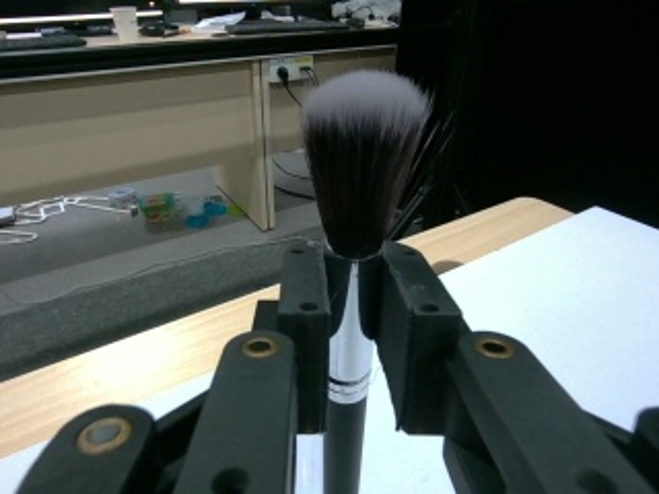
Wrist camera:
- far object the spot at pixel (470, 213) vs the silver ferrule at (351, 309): the spot at pixel (470, 213)
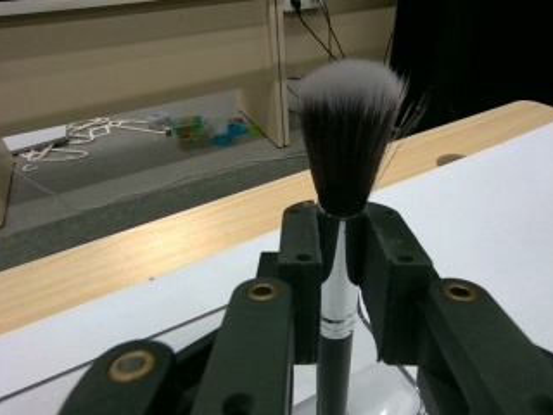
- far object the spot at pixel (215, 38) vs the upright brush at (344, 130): the spot at pixel (215, 38)
